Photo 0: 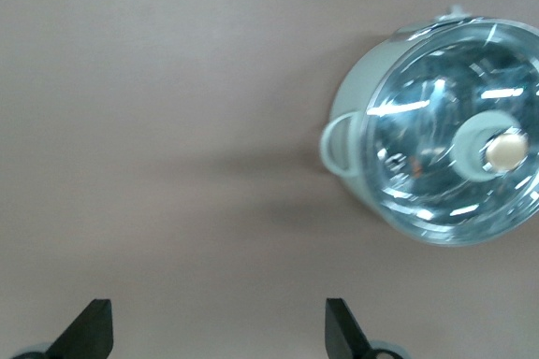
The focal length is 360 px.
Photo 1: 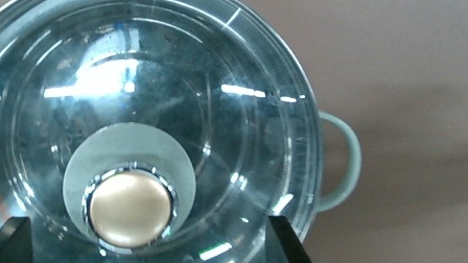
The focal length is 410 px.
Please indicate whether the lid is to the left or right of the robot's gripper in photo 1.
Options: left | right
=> left
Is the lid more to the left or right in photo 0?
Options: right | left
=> right
